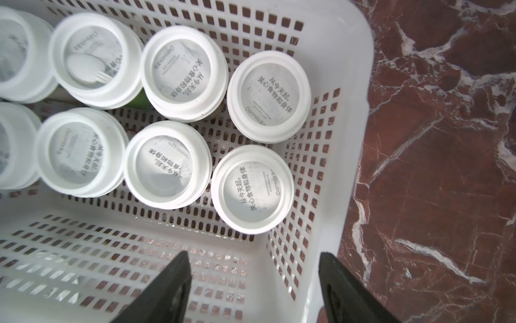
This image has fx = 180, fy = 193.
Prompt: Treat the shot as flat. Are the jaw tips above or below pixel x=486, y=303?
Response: above

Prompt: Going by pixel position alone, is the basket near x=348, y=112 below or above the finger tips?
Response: above

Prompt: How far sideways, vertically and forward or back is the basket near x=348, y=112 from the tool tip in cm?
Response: right 6.7, then up 5.8, then forward 6.8

